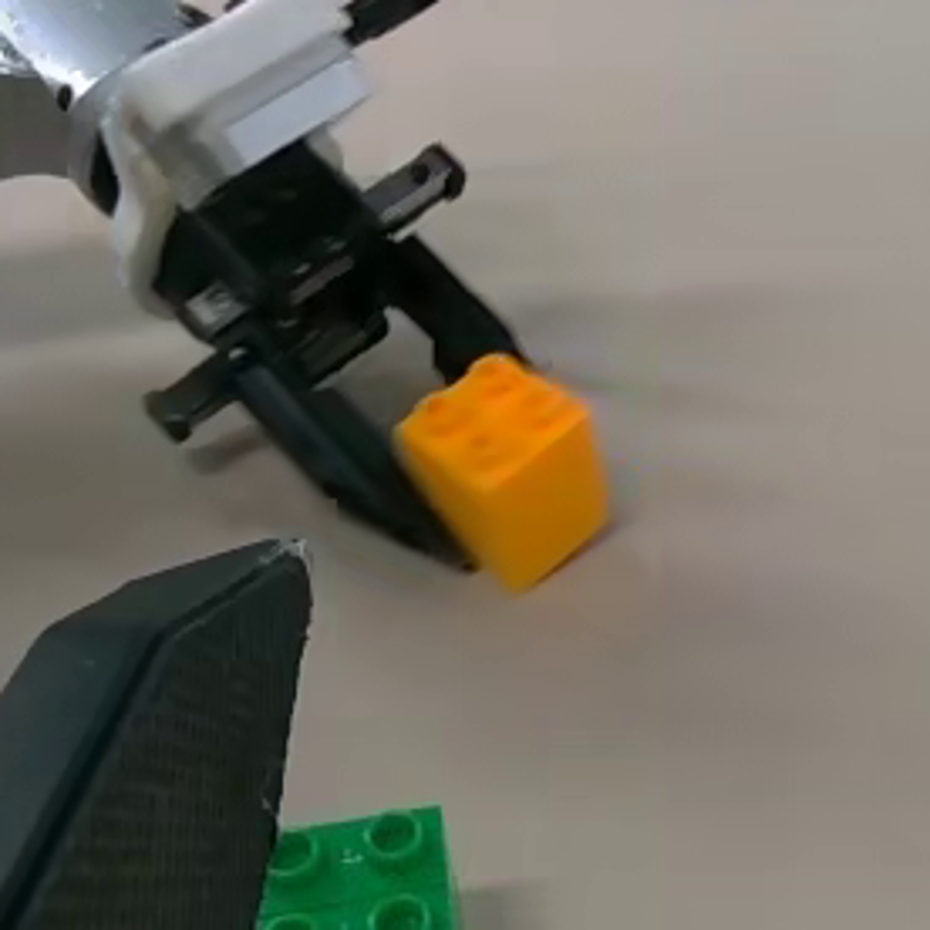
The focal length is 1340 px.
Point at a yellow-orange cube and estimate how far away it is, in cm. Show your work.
Location: (500, 446)
Edge pixels: (454, 386), (580, 548)
Size in the image = √((580 − 454)² + (548 − 386)²) = 205 px
Real size ≈ 4.7 cm
Distance = focal length × real size / size in the image = 1340 × 4.7 / 205 = 30.7 cm
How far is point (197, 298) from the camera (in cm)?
31.8
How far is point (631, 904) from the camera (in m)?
0.236
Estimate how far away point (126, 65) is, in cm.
30.5
